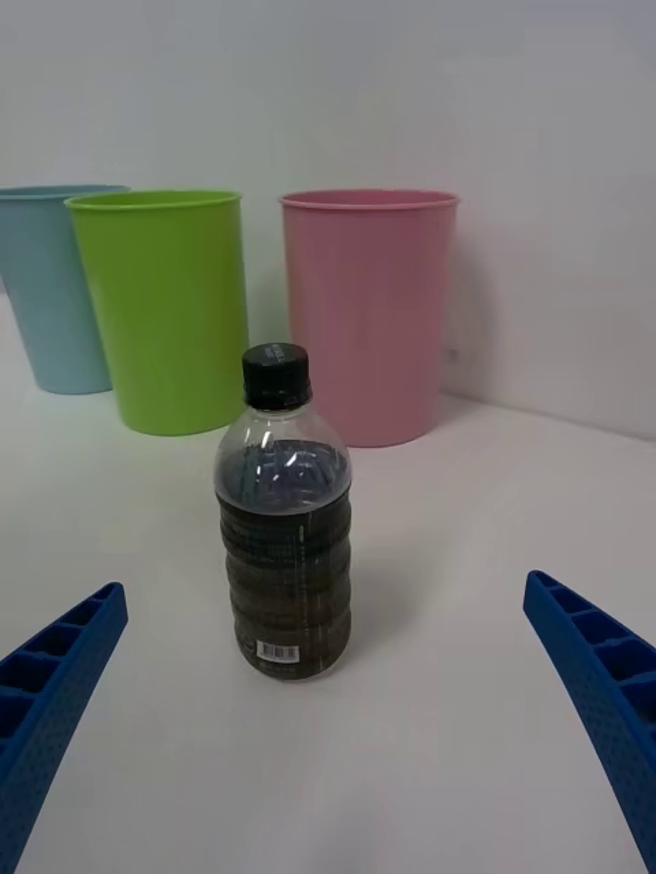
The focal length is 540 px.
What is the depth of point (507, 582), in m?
0.37
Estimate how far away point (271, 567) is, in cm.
26.1
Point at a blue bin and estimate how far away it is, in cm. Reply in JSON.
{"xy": [52, 288], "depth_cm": 58.5}
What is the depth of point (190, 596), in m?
0.36
